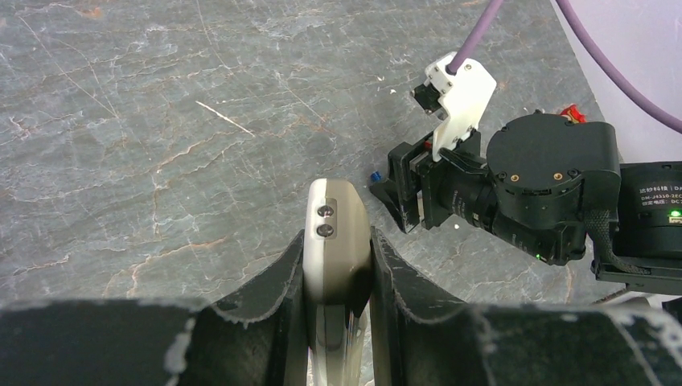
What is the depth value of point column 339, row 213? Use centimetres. 11
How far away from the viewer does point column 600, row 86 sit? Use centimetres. 71
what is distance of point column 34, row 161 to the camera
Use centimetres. 29
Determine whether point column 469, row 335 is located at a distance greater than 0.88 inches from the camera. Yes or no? Yes
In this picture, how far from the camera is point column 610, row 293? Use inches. 21
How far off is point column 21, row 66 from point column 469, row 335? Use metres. 0.43
